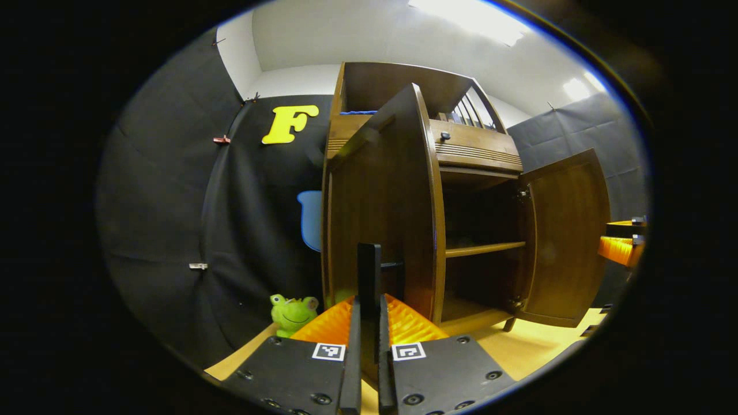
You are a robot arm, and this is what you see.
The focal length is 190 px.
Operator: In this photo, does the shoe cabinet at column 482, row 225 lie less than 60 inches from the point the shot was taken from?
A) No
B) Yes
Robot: B)
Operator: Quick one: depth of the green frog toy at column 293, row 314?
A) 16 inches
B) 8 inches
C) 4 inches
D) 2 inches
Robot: A)
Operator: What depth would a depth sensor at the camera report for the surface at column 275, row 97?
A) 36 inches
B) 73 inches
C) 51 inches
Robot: A)
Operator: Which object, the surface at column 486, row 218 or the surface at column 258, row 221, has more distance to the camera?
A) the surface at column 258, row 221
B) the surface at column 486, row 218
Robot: A)
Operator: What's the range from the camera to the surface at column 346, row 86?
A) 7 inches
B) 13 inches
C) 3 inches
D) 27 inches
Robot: D)
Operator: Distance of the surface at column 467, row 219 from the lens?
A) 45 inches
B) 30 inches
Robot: B)
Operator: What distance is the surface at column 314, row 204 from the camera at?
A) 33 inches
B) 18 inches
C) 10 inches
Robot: A)
